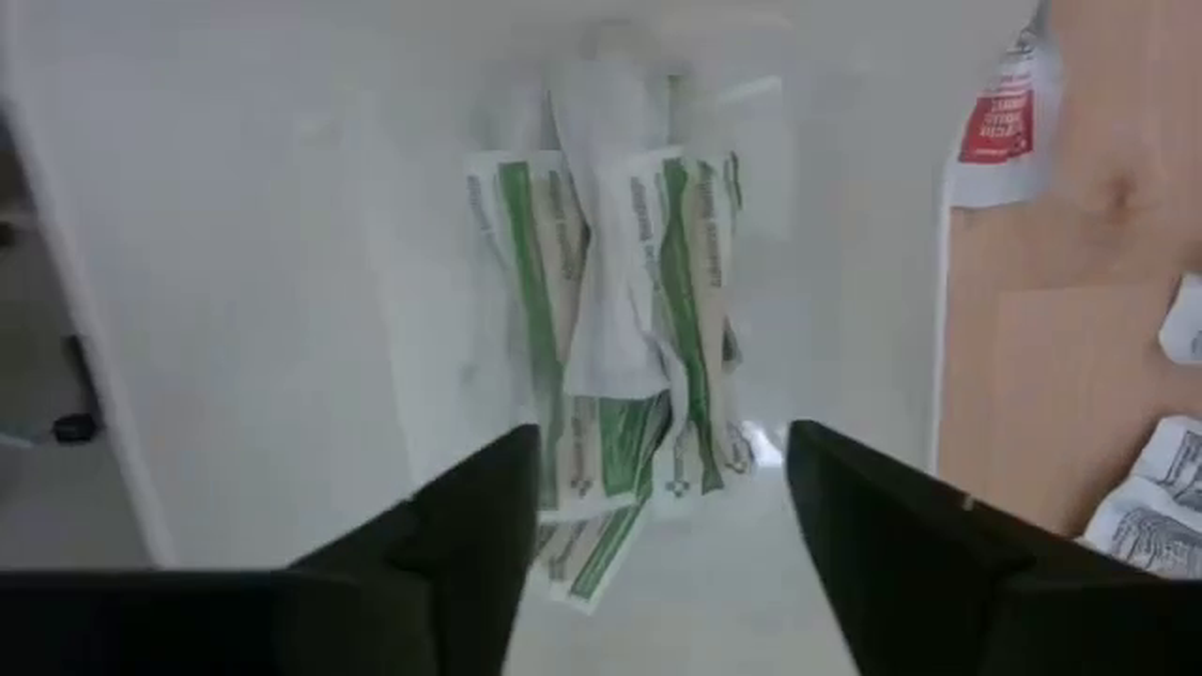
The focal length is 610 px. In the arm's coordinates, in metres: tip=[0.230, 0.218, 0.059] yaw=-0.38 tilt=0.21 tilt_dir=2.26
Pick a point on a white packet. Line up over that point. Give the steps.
White packet: pixel (1003, 162)
Going straight down, the gripper lands at: (673, 399)
Gap right in the picture ≈ 0.073 m
Gap up in the picture ≈ 0.051 m
Picture right, in the arm's axes = (cos(yaw), sin(yaw)) = (cos(-0.38), sin(-0.38)) = (0.929, -0.371)
Picture up, in the arm's axes = (-sin(yaw), cos(yaw)) = (0.371, 0.929)
Move = gap right · picture right + gap up · picture up = 0.073 · (0.929, -0.371) + 0.051 · (0.371, 0.929) = (0.087, 0.020) m
Goal = tip + move = (0.230, 0.218) + (0.087, 0.020) = (0.317, 0.238) m
Distance to move = √(0.087² + 0.020²) = 0.089 m
Lined up to begin with (within 0.02 m)? 0.089 ≥ 0.02, so no
